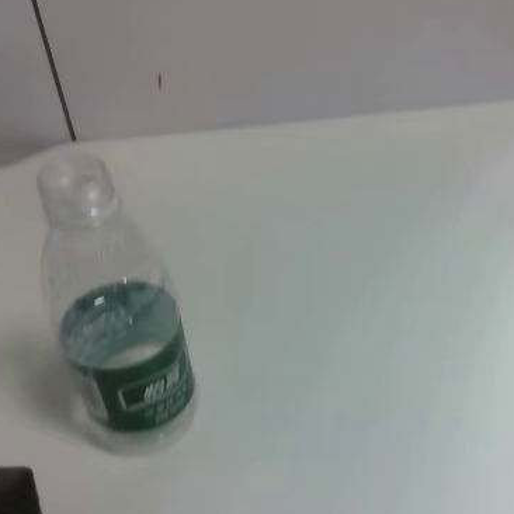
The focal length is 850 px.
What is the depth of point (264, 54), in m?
0.601
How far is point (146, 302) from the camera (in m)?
0.356
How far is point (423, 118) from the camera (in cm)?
64.9
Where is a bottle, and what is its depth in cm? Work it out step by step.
Pixel: (106, 282)
Opposite edges: (53, 320), (170, 281)
Span in the image = sqrt((170 - 53)^2 + (320 - 281)^2) = 123 px
Real span ≈ 5.0 cm
Distance from the camera = focal length * real span / span in the image = 850 * 5.0 / 123 = 34.6 cm
